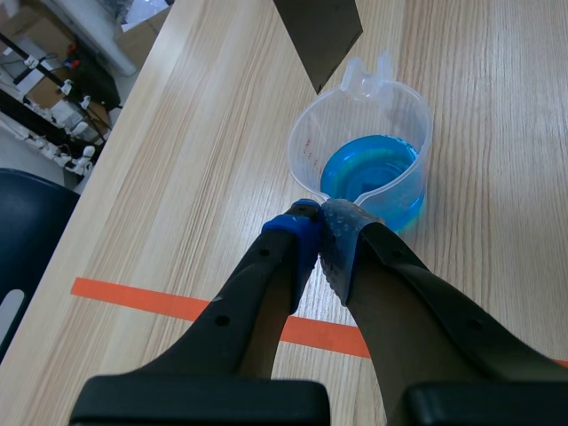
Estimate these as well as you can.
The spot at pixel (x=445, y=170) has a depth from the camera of 11.0 inches.
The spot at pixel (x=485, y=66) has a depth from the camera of 12.1 inches.
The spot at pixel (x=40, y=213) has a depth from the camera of 19.8 inches.
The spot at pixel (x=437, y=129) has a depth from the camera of 11.8 inches.
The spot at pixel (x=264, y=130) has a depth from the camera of 15.0 inches.
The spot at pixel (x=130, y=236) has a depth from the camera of 15.4 inches.
